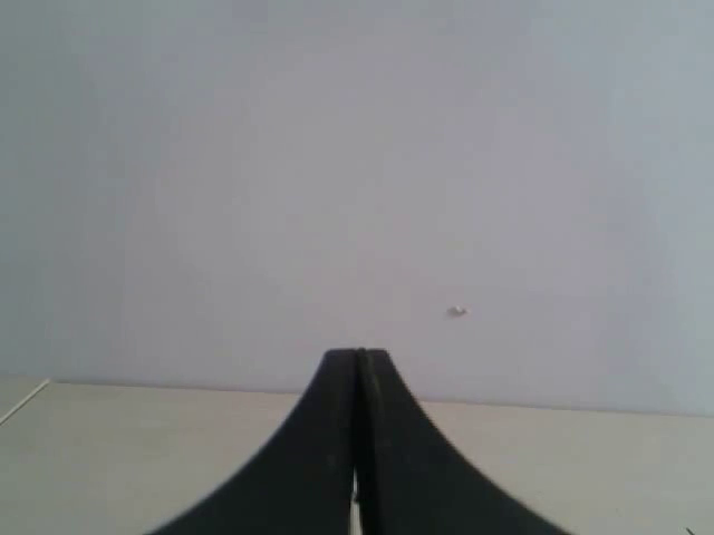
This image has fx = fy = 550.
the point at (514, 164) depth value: 66.5 centimetres.
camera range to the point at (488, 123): 65.1 centimetres.
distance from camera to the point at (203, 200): 68.1 centimetres.
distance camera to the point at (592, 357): 72.9 centimetres.
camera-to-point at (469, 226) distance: 69.0 centimetres.
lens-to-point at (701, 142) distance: 65.2 centimetres.
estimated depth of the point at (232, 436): 63.8 centimetres.
